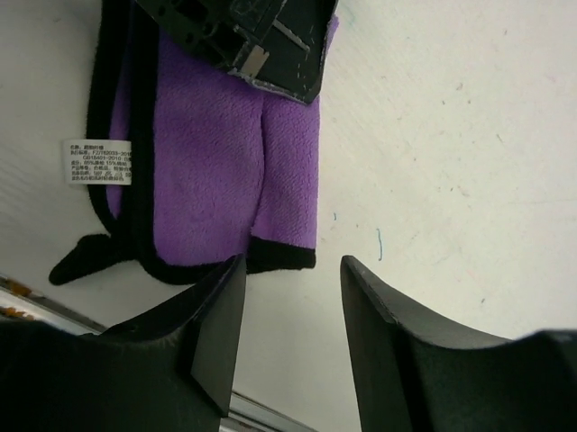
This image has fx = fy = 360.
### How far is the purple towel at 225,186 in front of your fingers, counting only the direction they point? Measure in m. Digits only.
0.047

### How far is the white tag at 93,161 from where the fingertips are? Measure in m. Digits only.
0.104

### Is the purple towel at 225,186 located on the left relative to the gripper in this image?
Yes

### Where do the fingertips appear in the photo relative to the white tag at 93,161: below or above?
Below

